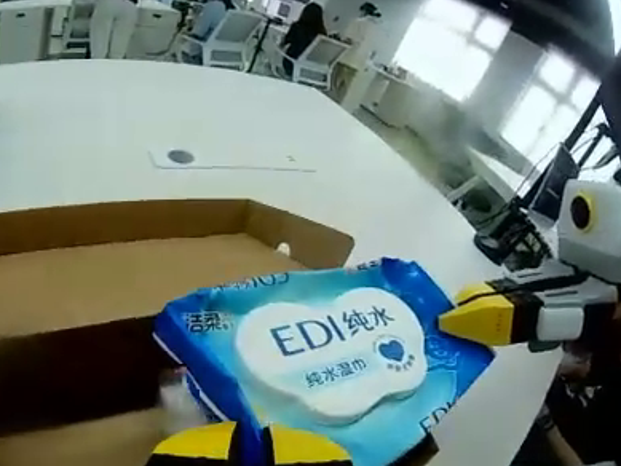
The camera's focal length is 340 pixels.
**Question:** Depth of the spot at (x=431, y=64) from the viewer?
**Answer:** Somewhere near 432.9cm.

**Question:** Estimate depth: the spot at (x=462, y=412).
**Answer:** Estimated at 33.3cm.

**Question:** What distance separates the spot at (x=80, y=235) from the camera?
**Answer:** Its depth is about 25.4cm.

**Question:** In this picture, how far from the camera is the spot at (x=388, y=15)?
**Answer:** Its depth is about 456.1cm.

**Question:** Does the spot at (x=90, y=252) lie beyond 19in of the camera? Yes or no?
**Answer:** no

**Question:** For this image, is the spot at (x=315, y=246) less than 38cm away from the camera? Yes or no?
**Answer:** yes

